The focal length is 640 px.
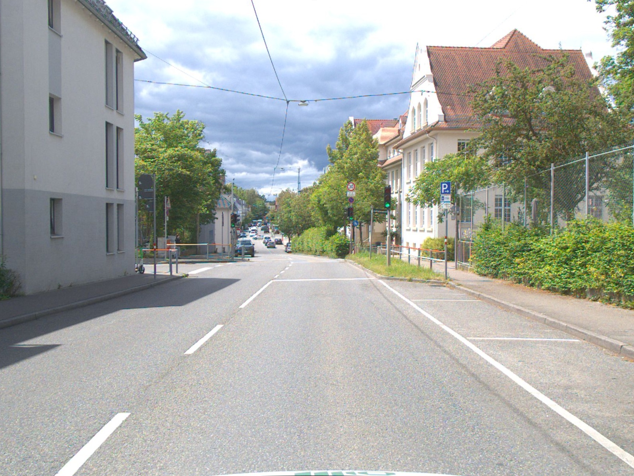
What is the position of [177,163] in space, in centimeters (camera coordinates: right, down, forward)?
(-1028, -524, 4704)

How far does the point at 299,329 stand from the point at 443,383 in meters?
4.46

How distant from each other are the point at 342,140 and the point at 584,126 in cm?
5816

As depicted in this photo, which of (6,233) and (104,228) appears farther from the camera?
(104,228)

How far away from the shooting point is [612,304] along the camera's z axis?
13.7 metres

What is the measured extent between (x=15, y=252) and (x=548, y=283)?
46.4 feet

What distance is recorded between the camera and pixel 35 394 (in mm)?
6443

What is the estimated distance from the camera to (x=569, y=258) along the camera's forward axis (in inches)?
632

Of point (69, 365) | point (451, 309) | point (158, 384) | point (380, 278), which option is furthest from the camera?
point (380, 278)

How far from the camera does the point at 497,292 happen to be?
17.5 m

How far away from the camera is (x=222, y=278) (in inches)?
1064

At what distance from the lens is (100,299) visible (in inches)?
660

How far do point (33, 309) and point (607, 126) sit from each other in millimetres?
15788

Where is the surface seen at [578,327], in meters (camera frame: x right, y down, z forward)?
(4.33, 1.41, 10.63)

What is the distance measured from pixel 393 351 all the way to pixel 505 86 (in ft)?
45.8

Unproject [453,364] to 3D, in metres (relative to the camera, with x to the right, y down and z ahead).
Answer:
(1.70, 1.50, 8.00)

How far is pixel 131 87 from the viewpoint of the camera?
85.3ft

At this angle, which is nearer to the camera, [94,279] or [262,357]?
[262,357]

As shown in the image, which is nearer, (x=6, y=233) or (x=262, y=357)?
(x=262, y=357)

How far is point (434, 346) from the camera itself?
9.28 m

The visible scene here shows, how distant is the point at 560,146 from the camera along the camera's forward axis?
18.0 m

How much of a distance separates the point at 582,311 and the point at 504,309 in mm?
2168

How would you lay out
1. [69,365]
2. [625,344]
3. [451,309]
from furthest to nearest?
1. [451,309]
2. [625,344]
3. [69,365]
